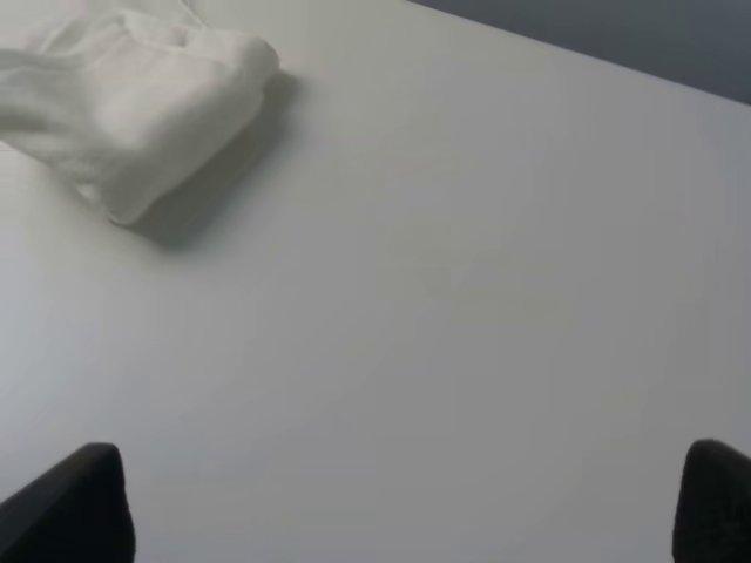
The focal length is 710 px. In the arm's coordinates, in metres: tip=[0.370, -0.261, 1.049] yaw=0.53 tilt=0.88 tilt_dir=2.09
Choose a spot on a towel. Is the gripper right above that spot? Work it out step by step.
Towel: at (130, 106)
Going straight down, the gripper lands: below the picture
Gap right in the picture ≈ -0.159 m
Gap up in the picture ≈ 0.317 m
Picture right, in the arm's axes = (cos(yaw), sin(yaw)) = (cos(0.53), sin(0.53)) = (0.863, 0.506)
Picture up, in the arm's axes = (-sin(yaw), cos(yaw)) = (-0.506, 0.863)
Move = gap right · picture right + gap up · picture up = -0.159 · (0.863, 0.506) + 0.317 · (-0.506, 0.863) = (-0.298, 0.193) m
New position = tip + move = (0.370, -0.261) + (-0.298, 0.193) = (0.072, -0.068) m
Distance to move = √((-0.298)² + 0.193²) = 0.355 m
Lined up (within 0.02 m)? 0.355 ≥ 0.02, so no
